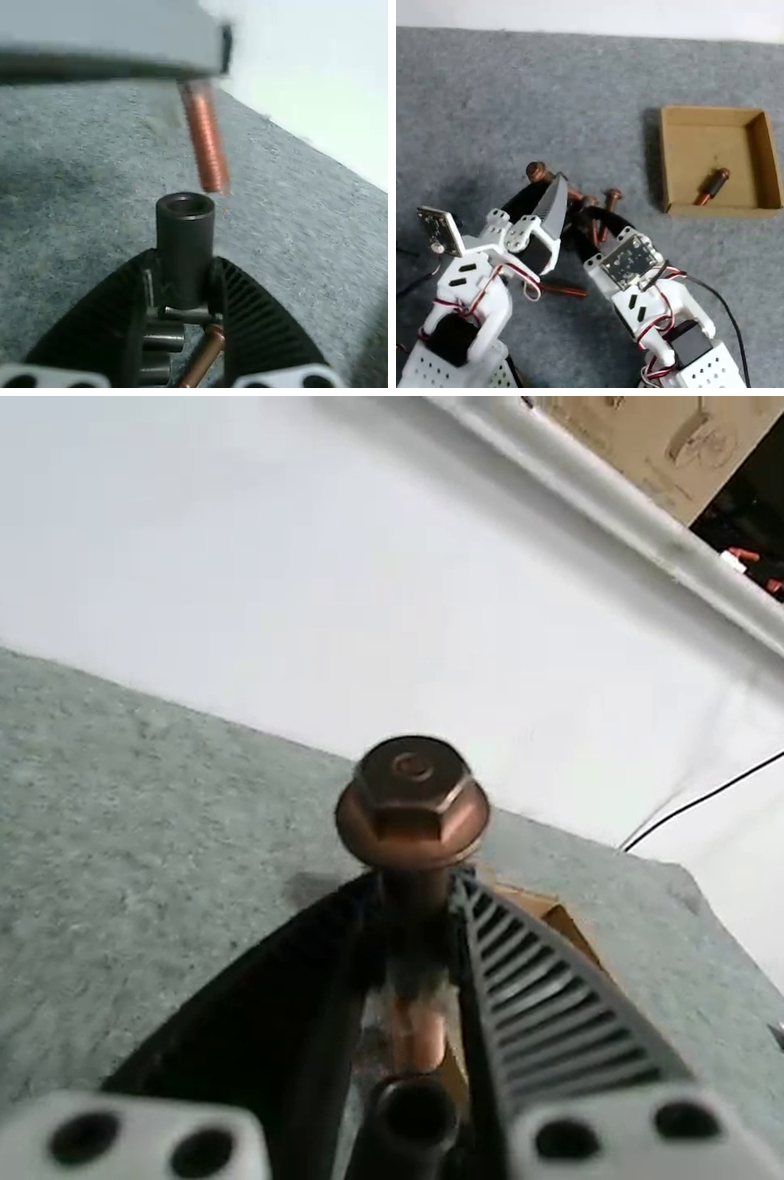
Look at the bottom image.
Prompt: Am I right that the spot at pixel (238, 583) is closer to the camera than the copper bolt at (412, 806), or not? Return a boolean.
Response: false

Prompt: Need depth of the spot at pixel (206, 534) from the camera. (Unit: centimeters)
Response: It's roughly 43.6 centimeters from the lens.

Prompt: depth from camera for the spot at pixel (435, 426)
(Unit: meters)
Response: The depth is 0.439 meters.

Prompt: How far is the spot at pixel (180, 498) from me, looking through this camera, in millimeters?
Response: Approximately 419 millimeters.

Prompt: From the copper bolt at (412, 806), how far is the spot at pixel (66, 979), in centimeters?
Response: About 22.3 centimeters, straight-line.

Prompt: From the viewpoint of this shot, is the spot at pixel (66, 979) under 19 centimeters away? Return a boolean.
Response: false

